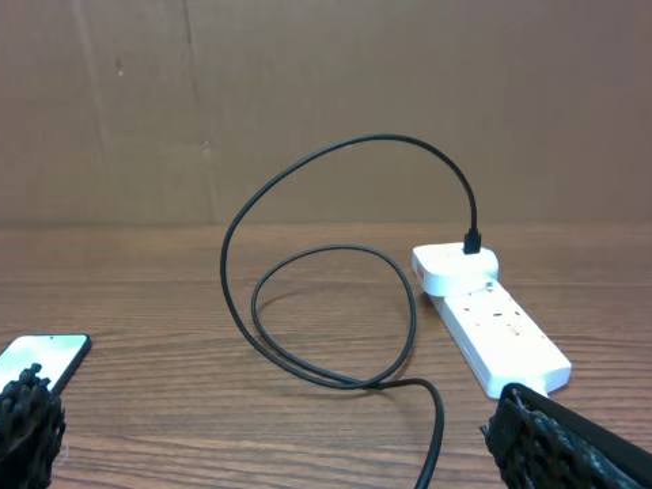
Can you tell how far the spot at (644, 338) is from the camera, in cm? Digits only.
40.0
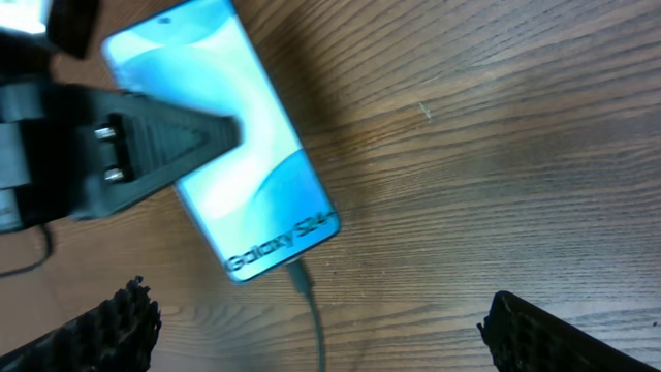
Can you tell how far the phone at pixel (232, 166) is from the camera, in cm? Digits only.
19.4
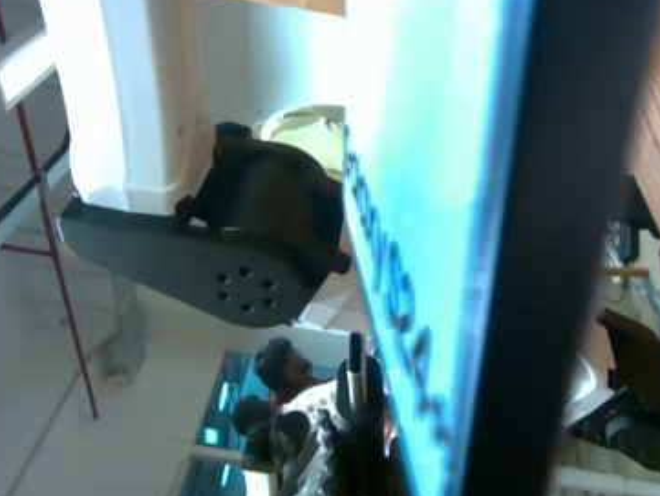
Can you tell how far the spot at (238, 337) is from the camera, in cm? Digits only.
417.3
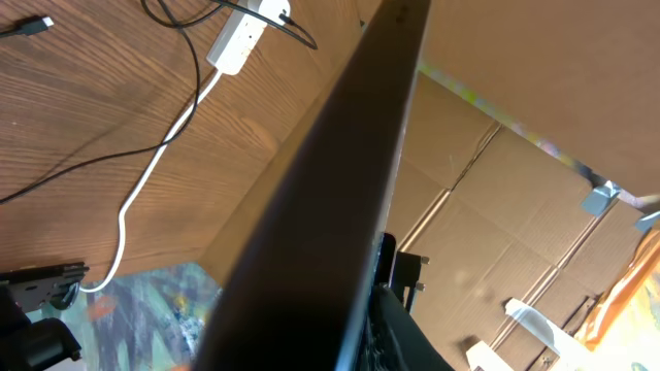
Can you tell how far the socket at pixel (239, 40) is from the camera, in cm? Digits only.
51.9
